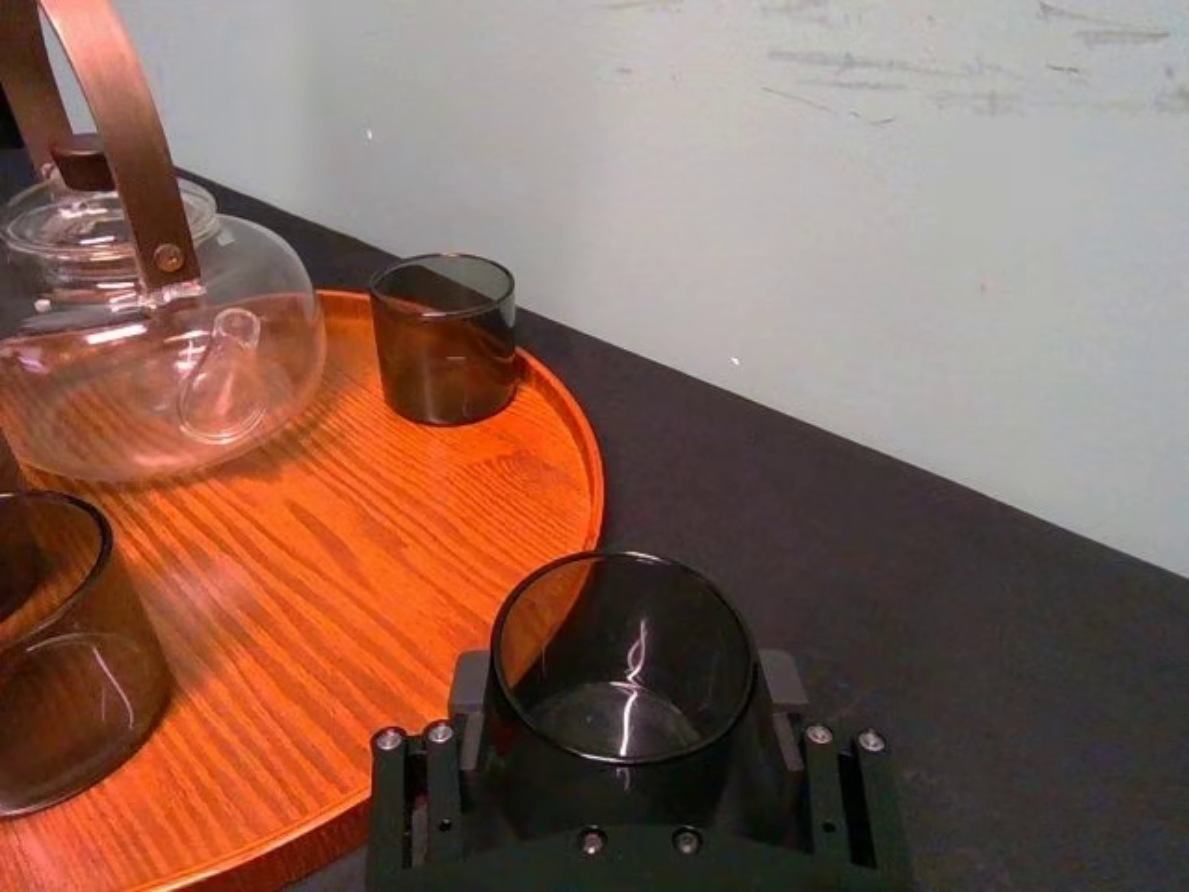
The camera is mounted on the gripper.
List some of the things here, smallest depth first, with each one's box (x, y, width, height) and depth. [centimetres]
round wooden tray: [0, 292, 604, 600], 25.6 cm
clear glass teapot: [0, 0, 325, 481], 26.3 cm

